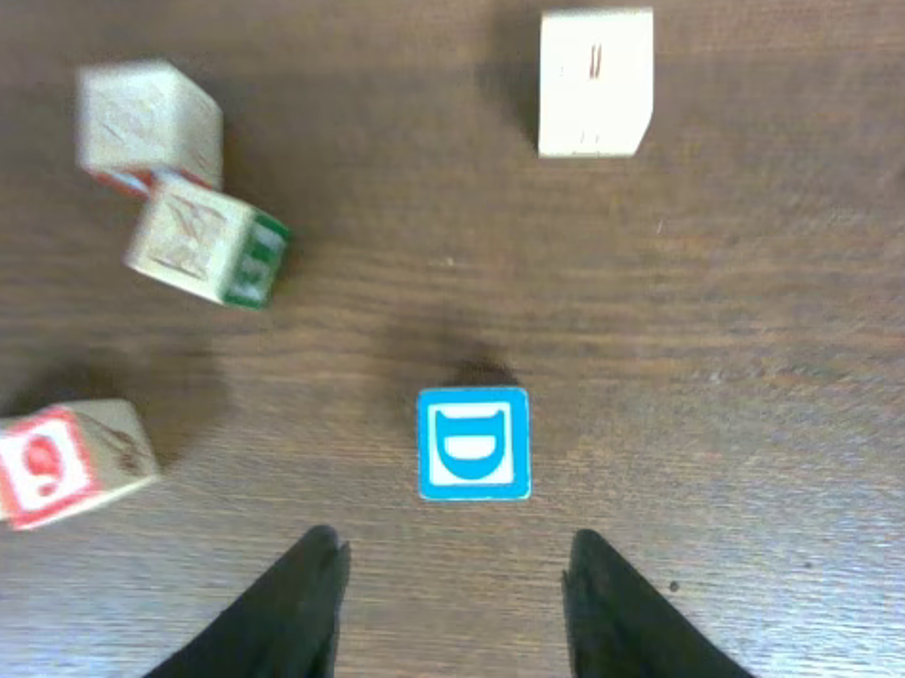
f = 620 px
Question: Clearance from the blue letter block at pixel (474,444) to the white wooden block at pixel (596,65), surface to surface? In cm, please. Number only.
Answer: 8

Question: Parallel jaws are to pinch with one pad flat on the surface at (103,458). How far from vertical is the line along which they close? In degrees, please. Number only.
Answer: 88

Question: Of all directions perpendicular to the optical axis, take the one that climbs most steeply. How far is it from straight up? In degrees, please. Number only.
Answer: 83

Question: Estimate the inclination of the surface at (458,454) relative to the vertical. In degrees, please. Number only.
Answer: 87

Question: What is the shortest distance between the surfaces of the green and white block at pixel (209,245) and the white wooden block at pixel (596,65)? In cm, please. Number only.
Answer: 8

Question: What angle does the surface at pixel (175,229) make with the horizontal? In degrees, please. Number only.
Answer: 2

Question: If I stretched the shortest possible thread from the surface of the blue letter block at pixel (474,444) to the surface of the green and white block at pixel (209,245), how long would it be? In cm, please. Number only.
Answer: 6

